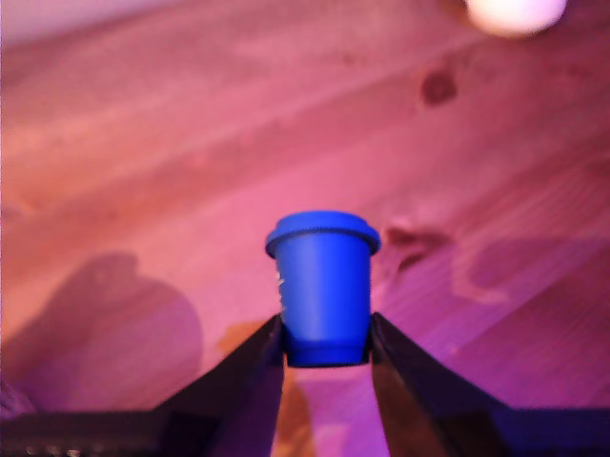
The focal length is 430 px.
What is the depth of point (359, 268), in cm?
11.8
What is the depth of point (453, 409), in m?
0.08
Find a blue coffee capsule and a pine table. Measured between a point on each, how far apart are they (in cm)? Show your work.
Blue coffee capsule: pixel (322, 286), depth ≈ 11.3 cm
Pine table: pixel (143, 171), depth ≈ 26.5 cm
Difference across the image ≈ 11.4 cm
Depth difference = 26.5 - 11.3 = 15.2 cm
Total distance = √(difference across the image² + depth difference²) = √(11.4² + 15.2²) = 19.0 cm
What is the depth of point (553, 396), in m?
0.19
